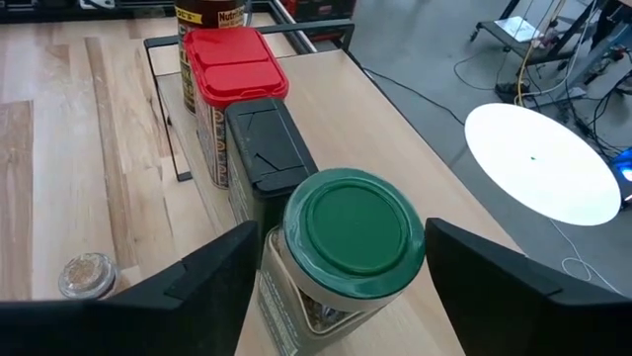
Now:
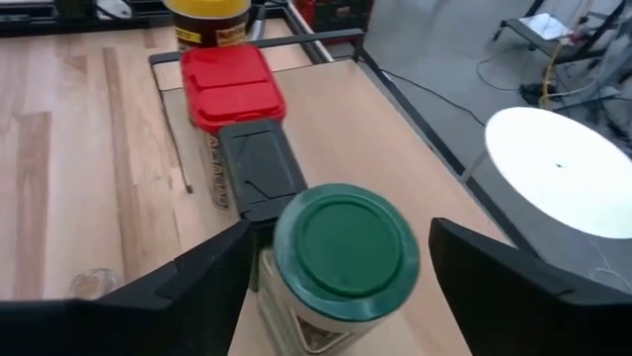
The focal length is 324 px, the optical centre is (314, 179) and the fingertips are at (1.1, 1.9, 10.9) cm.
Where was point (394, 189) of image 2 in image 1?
[393, 177]
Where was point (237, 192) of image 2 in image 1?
[247, 164]
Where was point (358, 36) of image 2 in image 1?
[348, 27]
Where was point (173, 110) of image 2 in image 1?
[168, 95]
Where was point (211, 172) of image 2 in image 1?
[215, 150]
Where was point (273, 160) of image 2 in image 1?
[280, 136]
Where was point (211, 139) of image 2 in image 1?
[217, 115]
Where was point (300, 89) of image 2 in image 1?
[293, 77]
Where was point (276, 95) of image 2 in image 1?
[278, 73]
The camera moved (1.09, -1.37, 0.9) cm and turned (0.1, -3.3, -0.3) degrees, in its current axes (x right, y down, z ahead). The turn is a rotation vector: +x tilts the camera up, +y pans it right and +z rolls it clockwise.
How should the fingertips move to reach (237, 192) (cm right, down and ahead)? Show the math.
Match in image 1: (247, 164)
Lens distortion: small
Without the rotation = (247, 164) rotated by (-0.1, 3.3, 0.3) degrees = (266, 164)
Disparity in x = 266 - 237 = 29 px
Pixels from centre = 266 - 314 = -48 px
Depth = (focal length * move right - pixels from centre * move ahead) / disparity = (324 * 1.09 - (-48) * 0.9) / 29 = (353.16 - (-43.2)) / 29 = 396.36 / 29 = 13.7 cm
Right of the camera = (x - centre x) * depth / focal length = (237 - 314) * 13.7 / 324 = -3.3 cm
Down from the camera = (y - centre y) * depth / focal length = (192 - 179) * 13.7 / 324 = 0.5 cm
From the fingertips = (right, down, depth) - fingertips = (-3.3, 0.5, 13.7) - (1.1, 1.9, 10.9) = (-4.4, -1.4, 2.8) cm
Is that point where the fingertips would close? no
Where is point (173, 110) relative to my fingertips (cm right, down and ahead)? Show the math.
Match in image 1: (168, 95)
Lens distortion: small
Without the rotation = (168, 95) rotated by (-0.1, 3.3, 0.3) degrees = (190, 97)
Disparity in x = 190 - 173 = 17 px
Pixels from centre = 190 - 314 = -124 px
Depth = (focal length * move right - pixels from centre * move ahead) / disparity = (324 * 1.09 - (-124) * 0.9) / 17 = (353.16 - (-111.6)) / 17 = 464.76 / 17 = 27.3 cm
Right of the camera = (x - centre x) * depth / focal length = (173 - 314) * 27.3 / 324 = -11.9 cm
Down from the camera = (y - centre y) * depth / focal length = (110 - 179) * 27.3 / 324 = -5.8 cm
From the fingertips = (right, down, depth) - fingertips = (-11.9, -5.8, 27.3) - (1.1, 1.9, 10.9) = (-13.0, -7.7, 16.4) cm
Is that point where the fingertips would close? no
